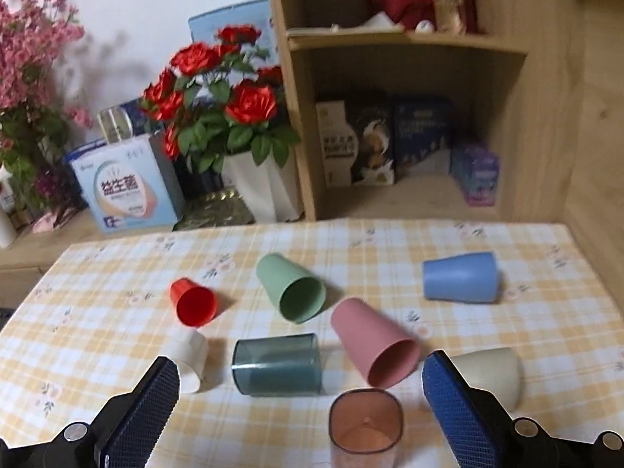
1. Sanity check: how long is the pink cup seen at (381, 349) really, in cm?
11.8
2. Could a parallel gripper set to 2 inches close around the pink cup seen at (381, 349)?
no
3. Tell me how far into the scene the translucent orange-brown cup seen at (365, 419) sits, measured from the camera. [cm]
31.2
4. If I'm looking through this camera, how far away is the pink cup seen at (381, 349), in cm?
32.9
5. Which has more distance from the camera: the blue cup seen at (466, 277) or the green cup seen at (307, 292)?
green cup
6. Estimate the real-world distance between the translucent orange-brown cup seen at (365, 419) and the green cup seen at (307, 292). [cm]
21.5
